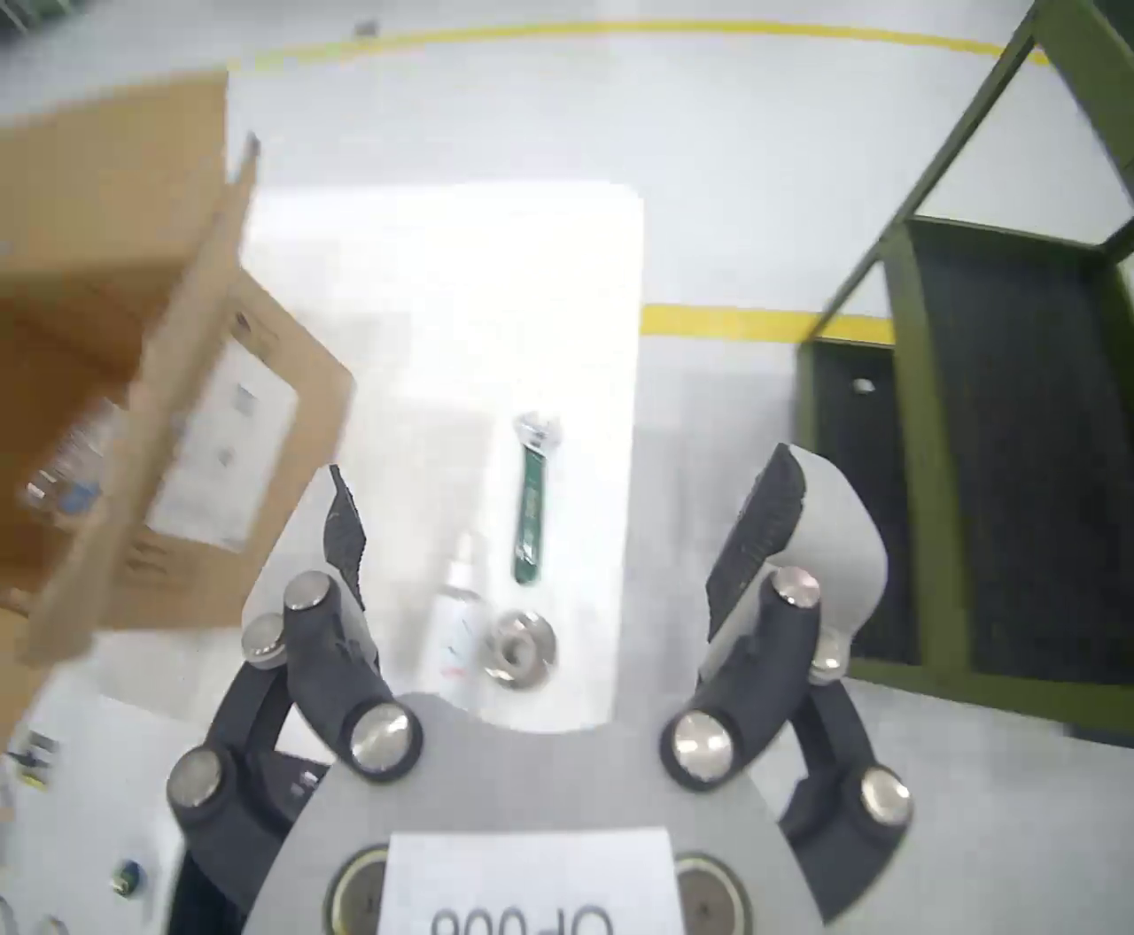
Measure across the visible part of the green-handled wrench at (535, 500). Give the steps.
Real size ≈ 14.4 cm
Edges: (535, 580), (537, 413)
Size in pixels = √((537 - 535)² + (580 - 413)²) = 167 px
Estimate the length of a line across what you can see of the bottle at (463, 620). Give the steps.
Real size ≈ 4.2 cm
Edges: (430, 616), (482, 623)
Size in pixels = √((482 - 430)² + (623 - 616)²) = 52 px
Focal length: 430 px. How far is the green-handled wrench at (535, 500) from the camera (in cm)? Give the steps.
Depth = focal length · real size / size in pixels = 430 · 14.4 / 167 = 37.1 cm
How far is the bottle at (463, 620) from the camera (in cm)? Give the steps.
Depth = focal length · real size / size in pixels = 430 · 4.2 / 52 = 34.7 cm
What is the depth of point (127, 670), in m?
0.344
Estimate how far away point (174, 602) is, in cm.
24.9
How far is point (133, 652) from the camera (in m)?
0.350
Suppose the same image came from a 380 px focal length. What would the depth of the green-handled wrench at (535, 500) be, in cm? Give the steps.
Depth = focal length · real size / size in pixels = 380 · 14.4 / 167 = 32.8 cm
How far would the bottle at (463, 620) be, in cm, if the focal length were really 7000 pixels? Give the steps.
Depth = focal length · real size / size in pixels = 7000 · 4.2 / 52 = 565.4 cm
